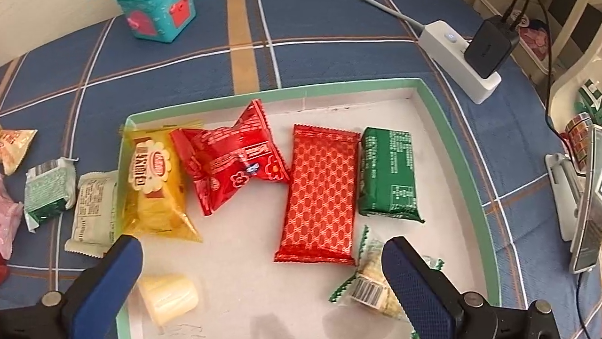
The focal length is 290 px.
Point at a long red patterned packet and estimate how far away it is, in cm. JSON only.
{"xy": [318, 225], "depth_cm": 20.6}
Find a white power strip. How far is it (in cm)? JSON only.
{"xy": [441, 42], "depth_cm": 28.0}
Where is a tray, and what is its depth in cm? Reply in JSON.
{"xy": [263, 327], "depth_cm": 18.5}
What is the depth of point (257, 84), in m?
0.288
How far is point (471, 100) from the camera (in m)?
0.272
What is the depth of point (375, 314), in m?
0.181
